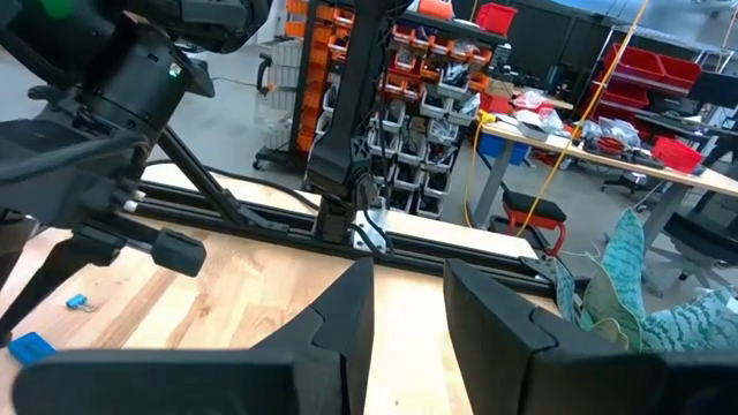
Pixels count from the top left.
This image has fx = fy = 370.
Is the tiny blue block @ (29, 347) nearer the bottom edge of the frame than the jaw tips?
yes

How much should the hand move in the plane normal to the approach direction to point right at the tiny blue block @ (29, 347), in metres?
left by 0.311; down by 0.171

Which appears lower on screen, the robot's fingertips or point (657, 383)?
point (657, 383)

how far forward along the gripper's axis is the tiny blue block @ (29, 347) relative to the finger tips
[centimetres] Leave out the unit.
16.3

